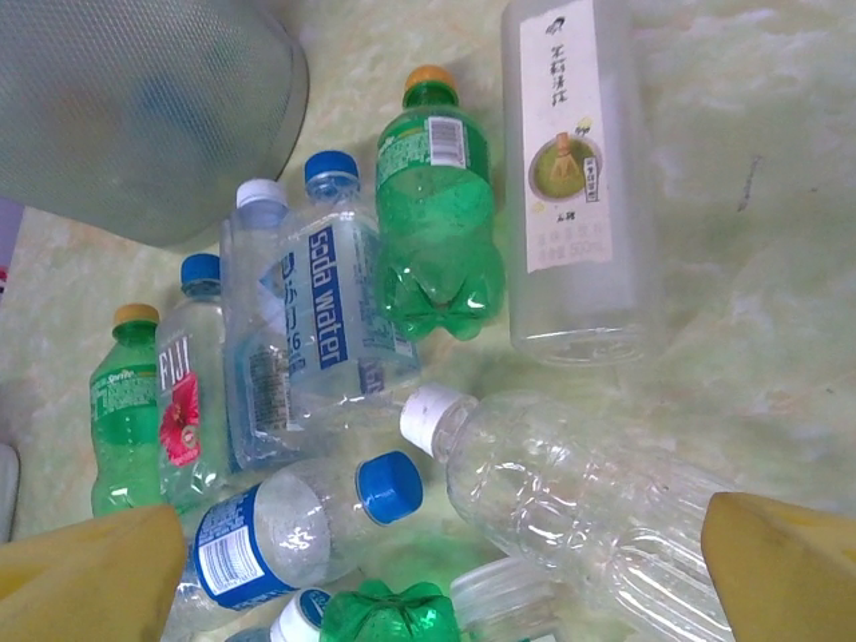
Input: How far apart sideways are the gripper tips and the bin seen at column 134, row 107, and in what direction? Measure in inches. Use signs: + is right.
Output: -7
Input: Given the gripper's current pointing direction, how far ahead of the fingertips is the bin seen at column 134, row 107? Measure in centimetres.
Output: 25
